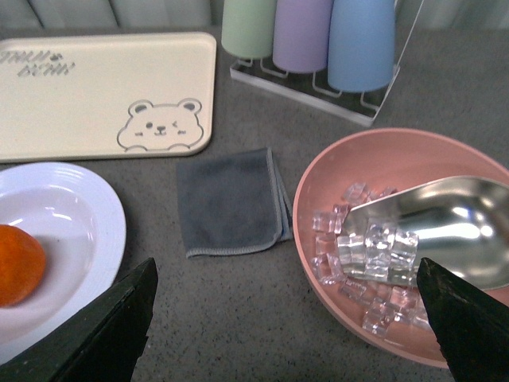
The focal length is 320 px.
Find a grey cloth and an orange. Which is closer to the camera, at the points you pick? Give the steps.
Grey cloth: at (234, 203), depth ≈ 35.7 cm
Orange: at (21, 254), depth ≈ 28.4 cm
Compare the depths: 28.4 < 35.7
Answer: orange
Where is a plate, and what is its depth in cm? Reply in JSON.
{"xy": [62, 203], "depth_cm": 35.4}
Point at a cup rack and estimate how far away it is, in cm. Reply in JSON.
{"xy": [310, 89], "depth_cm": 46.0}
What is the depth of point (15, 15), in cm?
57.1
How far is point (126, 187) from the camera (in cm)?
38.3
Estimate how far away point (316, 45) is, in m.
0.38
